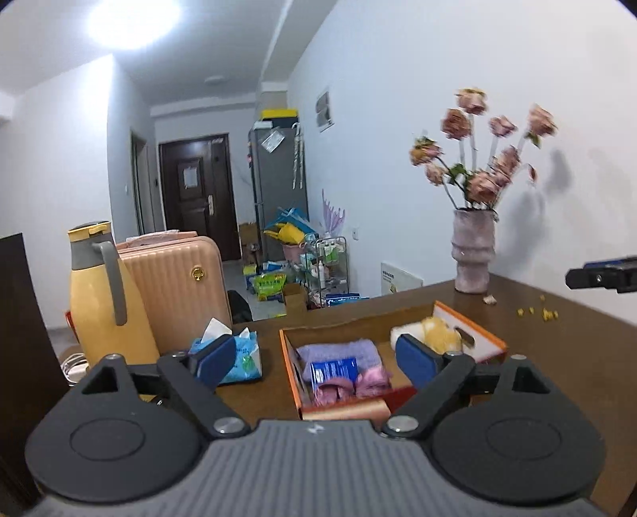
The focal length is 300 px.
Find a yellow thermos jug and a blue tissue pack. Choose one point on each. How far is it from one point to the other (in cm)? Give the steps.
Yellow thermos jug: at (109, 316), depth: about 36.4 cm
Blue tissue pack: at (323, 370), depth: about 45.1 cm
Gap across the image: about 33.5 cm
Depth gap = 45.1 - 36.4 = 8.7 cm
Distance = sqrt(gap across the image^2 + depth gap^2) = sqrt(33.5^2 + 8.7^2) = 34.6 cm
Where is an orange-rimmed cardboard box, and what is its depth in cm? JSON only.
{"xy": [483, 345], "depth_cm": 44.5}
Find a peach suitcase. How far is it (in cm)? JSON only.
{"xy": [178, 277], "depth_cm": 54.0}
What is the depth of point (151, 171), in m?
3.789
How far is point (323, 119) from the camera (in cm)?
233.0
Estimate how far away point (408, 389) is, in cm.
34.7
